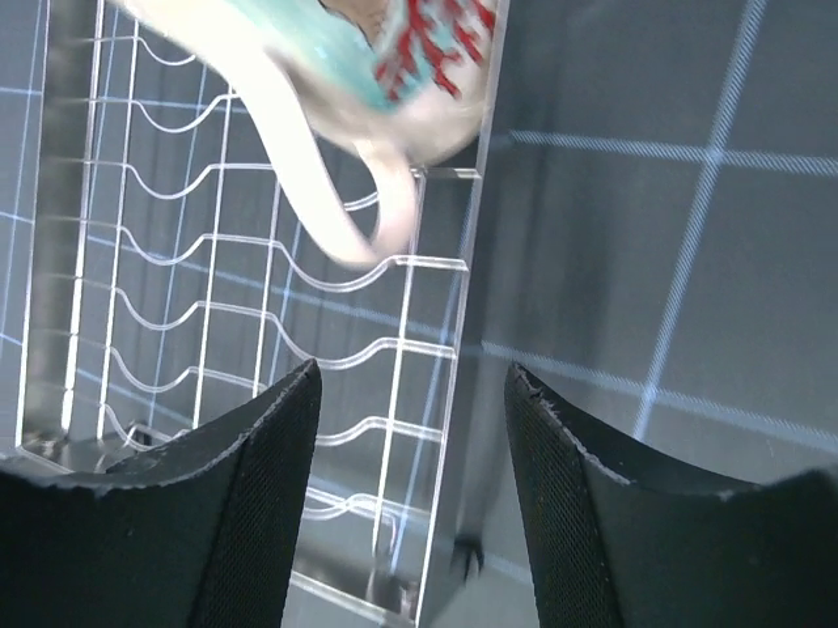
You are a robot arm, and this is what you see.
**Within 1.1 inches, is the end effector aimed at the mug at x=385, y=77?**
no

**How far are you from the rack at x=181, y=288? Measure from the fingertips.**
27.2 centimetres

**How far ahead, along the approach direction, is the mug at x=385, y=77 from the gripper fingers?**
7.3 centimetres

